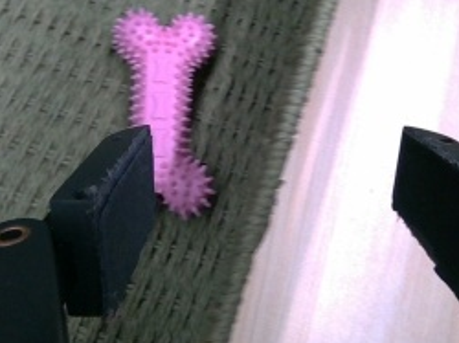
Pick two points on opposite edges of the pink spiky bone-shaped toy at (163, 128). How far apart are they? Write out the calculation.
Physical size ≈ 9.5 cm
Edge pixels: (163, 196), (165, 26)
Size in the image = √((165 − 163)² + (196 − 26)²) = 170 px
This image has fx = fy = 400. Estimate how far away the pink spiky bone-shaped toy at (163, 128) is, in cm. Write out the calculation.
Depth = focal length × physical size ÷ size in the image = 400 × 9.5 ÷ 170 = 22.4 cm
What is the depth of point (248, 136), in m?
0.246
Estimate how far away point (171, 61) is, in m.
0.222
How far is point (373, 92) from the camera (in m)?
0.262
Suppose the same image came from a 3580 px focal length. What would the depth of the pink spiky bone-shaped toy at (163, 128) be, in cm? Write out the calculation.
Depth = focal length × physical size ÷ size in the image = 3580 × 9.5 ÷ 170 = 200.1 cm
